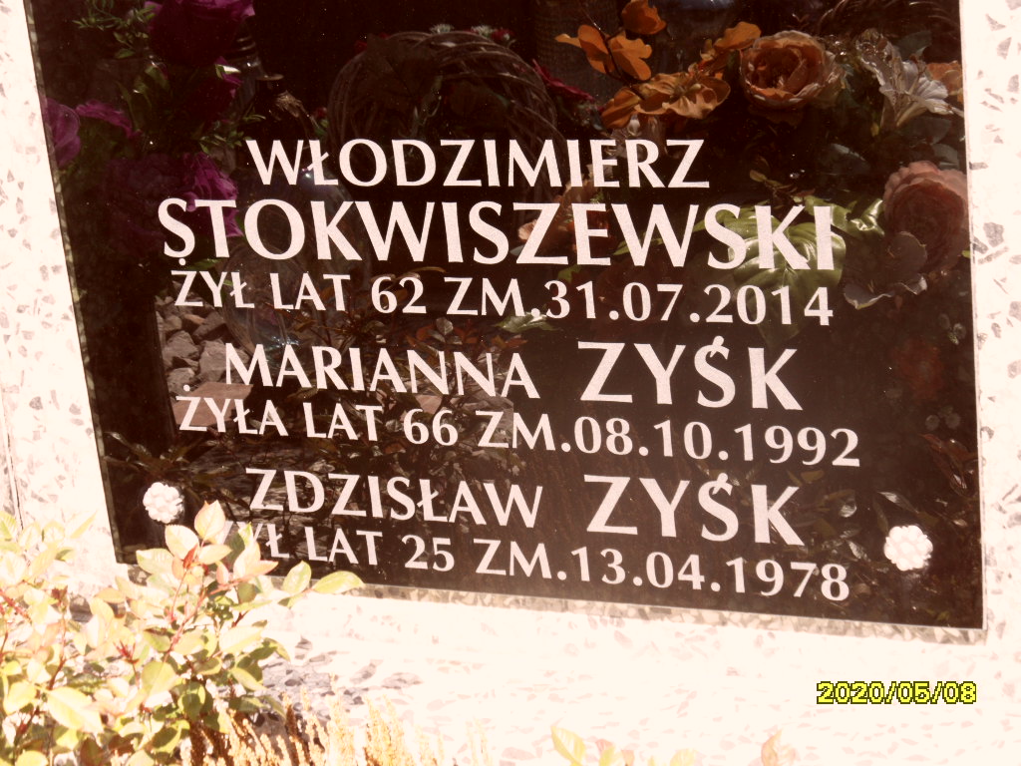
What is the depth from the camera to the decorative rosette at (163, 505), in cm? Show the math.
Edge pixels: (163, 482), (163, 524)
Real size parallel to the image plane: about 2.6 cm
Size in pixels = 524 - 482 = 42 px
Focal length: about 2360 px
Distance = focal length * real size / size in pixels = 2360 * 2.6 / 42 = 146.1 cm
